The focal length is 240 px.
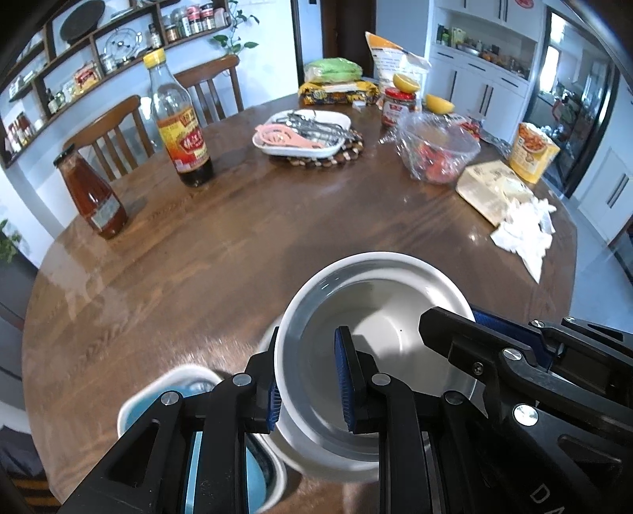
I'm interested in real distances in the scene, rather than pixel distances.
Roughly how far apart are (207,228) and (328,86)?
50.3cm

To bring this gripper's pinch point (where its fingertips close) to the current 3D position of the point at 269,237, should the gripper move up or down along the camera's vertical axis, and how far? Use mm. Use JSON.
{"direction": "up", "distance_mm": 75}

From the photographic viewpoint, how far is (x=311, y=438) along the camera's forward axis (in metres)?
0.07

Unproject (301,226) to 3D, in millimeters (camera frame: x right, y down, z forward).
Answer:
(-16, -54, 299)

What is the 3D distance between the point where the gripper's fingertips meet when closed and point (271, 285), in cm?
13.6

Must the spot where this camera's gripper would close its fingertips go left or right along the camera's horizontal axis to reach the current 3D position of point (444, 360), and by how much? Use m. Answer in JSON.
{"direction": "right", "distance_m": 0.062}

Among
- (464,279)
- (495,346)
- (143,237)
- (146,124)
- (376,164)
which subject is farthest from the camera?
(146,124)

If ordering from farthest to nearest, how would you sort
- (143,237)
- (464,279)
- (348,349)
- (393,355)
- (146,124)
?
(146,124) > (143,237) > (464,279) > (393,355) > (348,349)

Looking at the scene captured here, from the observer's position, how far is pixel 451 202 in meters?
0.32

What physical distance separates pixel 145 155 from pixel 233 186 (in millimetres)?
984

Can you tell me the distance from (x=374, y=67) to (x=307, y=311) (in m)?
3.23

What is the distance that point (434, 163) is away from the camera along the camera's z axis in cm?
28.8

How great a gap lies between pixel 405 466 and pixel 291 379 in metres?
0.05

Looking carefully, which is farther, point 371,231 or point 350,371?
point 371,231

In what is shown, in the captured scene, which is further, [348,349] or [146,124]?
[146,124]

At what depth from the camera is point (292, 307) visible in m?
0.09

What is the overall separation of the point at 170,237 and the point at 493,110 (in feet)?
8.64

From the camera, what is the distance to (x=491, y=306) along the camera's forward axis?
0.23 meters

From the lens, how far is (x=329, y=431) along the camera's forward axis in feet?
0.25

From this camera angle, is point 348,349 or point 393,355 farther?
point 393,355

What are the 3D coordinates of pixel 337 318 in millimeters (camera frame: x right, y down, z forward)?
(12, 25, 127)

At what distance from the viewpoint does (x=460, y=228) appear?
0.948 ft

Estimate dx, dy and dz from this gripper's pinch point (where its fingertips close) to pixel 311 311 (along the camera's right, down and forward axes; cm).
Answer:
(-0.1, -1.8, -3.1)

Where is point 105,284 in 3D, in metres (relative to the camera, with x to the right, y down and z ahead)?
(-0.316, 0.022, 0.268)

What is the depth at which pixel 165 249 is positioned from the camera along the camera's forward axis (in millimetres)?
294

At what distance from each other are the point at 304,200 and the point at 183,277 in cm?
18.9

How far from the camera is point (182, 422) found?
0.06m
